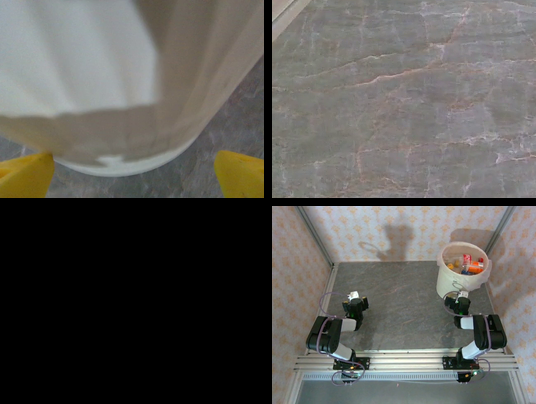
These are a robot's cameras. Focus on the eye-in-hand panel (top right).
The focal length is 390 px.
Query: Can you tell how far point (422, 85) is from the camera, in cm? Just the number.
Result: 23.6
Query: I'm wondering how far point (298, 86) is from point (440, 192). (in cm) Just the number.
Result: 12.3
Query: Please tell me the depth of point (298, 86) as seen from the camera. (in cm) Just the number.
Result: 25.9
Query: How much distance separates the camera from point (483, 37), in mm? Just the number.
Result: 255
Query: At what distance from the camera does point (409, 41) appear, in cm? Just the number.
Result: 26.7
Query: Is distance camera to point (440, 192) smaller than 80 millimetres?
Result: No.
